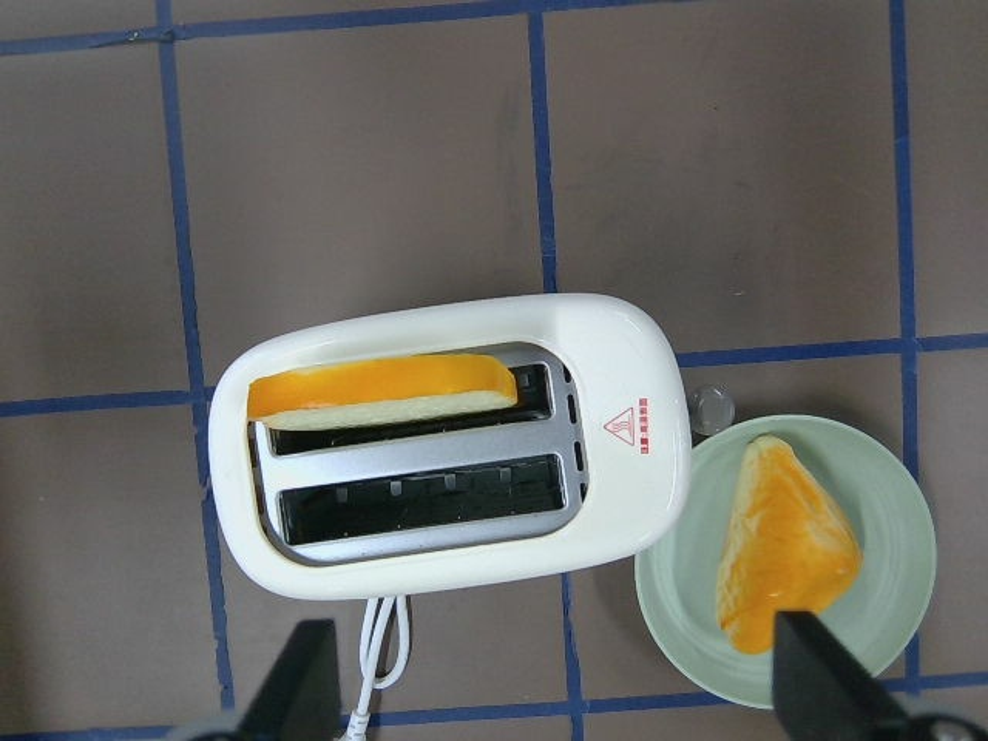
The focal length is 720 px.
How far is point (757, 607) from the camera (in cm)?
44.8
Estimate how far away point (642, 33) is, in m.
0.46
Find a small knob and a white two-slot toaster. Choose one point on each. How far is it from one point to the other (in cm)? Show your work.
Small knob: pixel (710, 408), depth ≈ 34.4 cm
White two-slot toaster: pixel (465, 533), depth ≈ 32.5 cm
Gap across the image ≈ 12.9 cm
Depth gap = 34.4 − 32.5 = 1.9 cm
Distance = √(gap across the image² + depth gap²) = √(12.9² + 1.9²) = 13.0 cm
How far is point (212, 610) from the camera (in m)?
0.50
